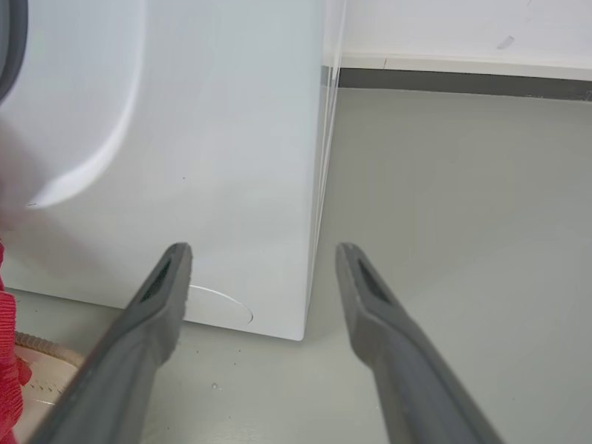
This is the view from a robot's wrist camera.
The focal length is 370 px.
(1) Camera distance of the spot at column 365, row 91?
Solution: The spot at column 365, row 91 sits about 0.816 meters away.
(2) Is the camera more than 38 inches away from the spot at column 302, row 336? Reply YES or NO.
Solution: NO.
